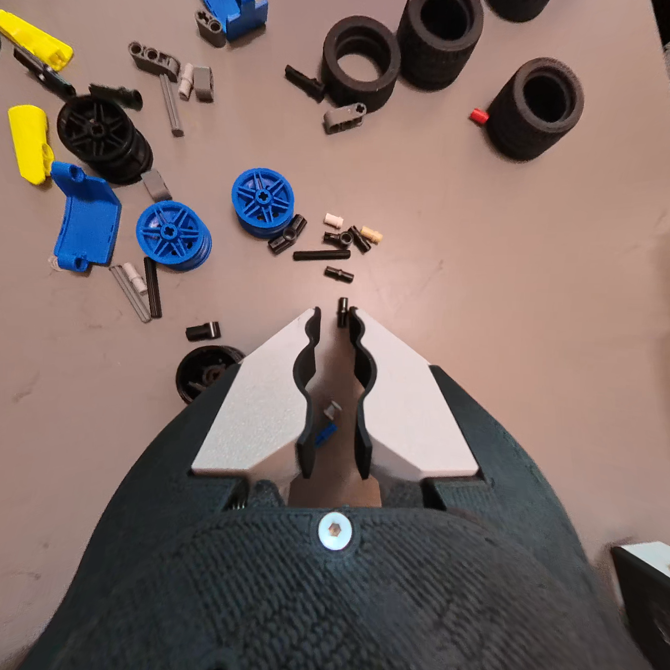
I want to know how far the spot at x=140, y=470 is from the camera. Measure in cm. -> 6 cm
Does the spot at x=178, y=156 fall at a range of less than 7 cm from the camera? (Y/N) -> N
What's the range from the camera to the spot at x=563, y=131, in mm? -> 151 mm
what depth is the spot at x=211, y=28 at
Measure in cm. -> 15 cm
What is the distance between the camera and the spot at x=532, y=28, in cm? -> 18 cm
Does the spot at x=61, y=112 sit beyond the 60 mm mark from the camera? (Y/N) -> Y
